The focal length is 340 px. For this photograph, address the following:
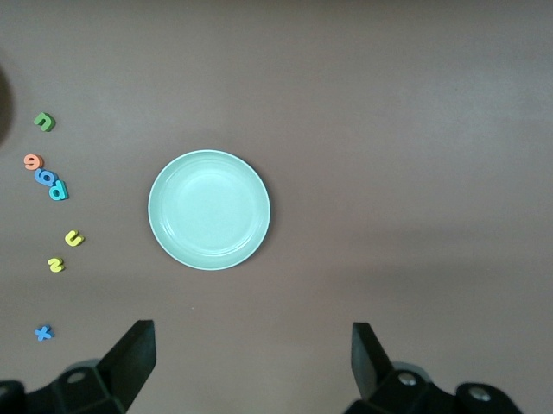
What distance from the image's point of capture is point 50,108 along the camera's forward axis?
0.545 m

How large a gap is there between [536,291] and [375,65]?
0.491 metres

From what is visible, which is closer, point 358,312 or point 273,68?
point 273,68

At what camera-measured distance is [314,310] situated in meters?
0.597

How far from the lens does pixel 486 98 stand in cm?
54.5

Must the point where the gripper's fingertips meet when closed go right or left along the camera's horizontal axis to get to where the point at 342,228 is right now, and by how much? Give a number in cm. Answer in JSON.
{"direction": "right", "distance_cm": 12.1}

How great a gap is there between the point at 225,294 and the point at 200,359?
134mm

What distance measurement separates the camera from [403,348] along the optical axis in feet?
1.994

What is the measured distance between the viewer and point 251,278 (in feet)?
1.928

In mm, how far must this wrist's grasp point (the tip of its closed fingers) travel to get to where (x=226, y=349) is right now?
493

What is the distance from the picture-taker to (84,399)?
0.095m

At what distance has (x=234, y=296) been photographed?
592 mm

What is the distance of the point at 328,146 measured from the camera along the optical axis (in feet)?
1.823

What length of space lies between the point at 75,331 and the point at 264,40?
60.7cm

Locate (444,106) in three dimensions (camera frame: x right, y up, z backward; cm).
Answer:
(27.3, 16.8, -54.7)

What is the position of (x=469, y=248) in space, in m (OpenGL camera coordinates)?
(0.334, -0.071, -0.582)

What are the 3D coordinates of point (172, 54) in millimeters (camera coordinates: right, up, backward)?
(-171, 247, -533)

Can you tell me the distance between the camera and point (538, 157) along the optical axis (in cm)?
55.9

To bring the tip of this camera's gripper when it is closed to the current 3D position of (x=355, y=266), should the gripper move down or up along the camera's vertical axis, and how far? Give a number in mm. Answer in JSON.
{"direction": "down", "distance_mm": 43}

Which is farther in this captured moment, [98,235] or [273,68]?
[98,235]

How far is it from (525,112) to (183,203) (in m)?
0.588

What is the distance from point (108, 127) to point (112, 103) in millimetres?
39

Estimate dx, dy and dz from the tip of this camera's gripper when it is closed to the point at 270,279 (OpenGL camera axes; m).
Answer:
(-0.004, -0.066, -0.424)

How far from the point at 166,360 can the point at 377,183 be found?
19.48 inches
